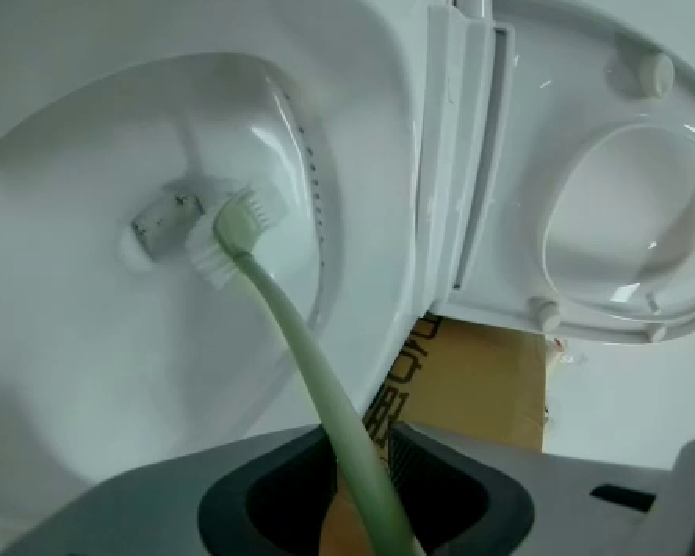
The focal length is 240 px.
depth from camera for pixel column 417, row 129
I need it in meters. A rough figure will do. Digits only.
0.16
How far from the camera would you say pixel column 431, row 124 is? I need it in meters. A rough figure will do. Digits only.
0.16
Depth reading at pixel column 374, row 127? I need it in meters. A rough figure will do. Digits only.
0.17
